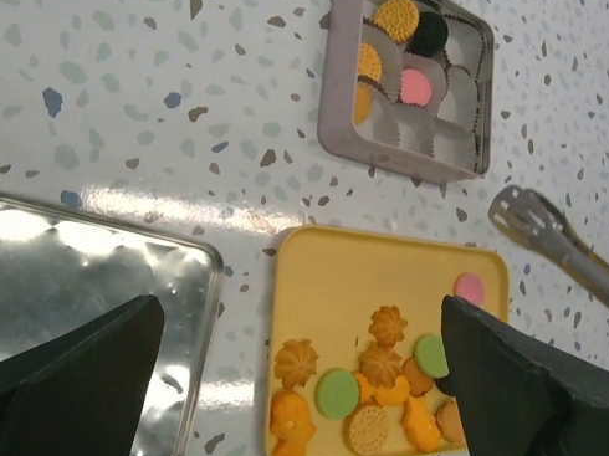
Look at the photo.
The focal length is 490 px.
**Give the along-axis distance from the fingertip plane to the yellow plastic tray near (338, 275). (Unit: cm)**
about 19.5 centimeters

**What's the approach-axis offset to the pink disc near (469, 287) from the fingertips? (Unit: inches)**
about 9.2 inches

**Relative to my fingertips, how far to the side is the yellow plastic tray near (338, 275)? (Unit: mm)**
right: 22 millimeters

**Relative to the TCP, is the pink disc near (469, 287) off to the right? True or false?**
true

